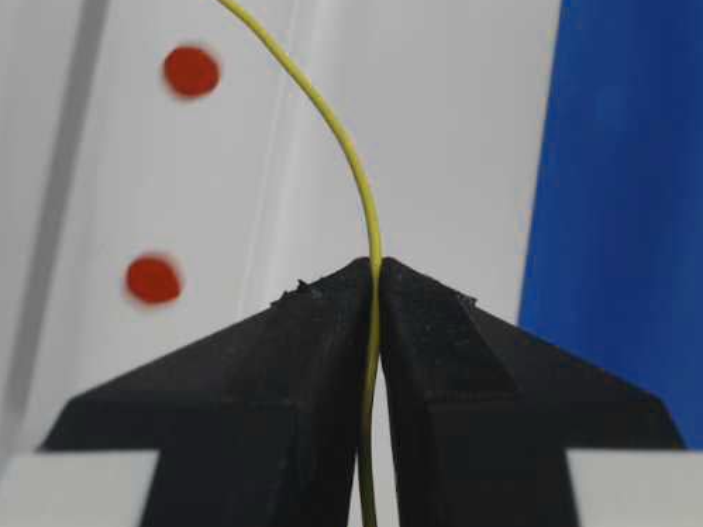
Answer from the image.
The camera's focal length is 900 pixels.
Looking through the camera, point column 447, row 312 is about 11.7 centimeters away.
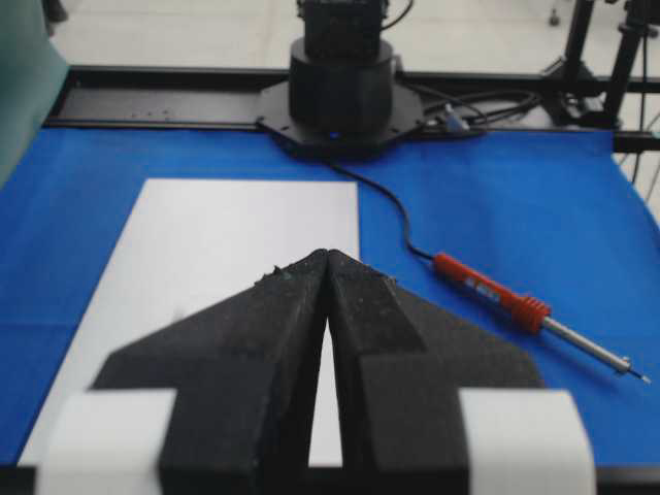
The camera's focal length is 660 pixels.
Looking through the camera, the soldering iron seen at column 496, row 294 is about 49.9 centimeters away.
